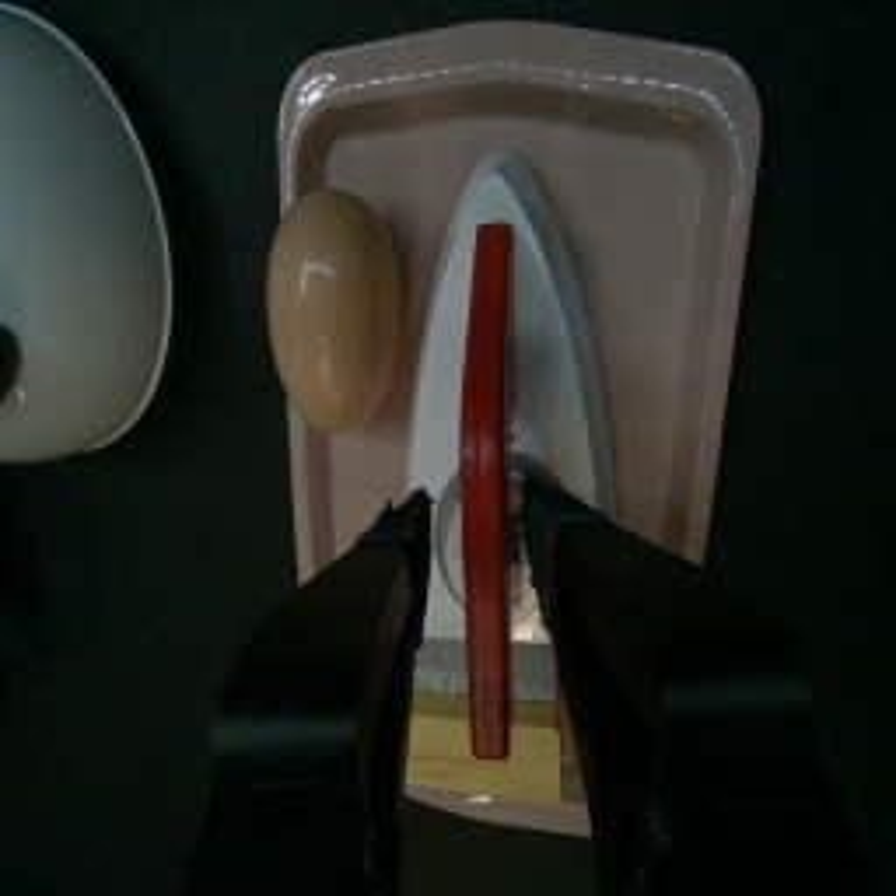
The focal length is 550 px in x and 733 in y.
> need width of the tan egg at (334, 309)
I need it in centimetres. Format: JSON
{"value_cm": 4.2}
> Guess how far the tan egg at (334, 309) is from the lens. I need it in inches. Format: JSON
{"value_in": 6.4}
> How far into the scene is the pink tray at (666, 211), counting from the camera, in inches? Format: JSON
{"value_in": 6.8}
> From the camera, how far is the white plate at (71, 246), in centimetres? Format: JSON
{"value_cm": 17.2}
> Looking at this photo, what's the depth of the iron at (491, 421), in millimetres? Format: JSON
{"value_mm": 123}
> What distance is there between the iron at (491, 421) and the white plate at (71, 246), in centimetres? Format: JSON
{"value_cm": 14.5}
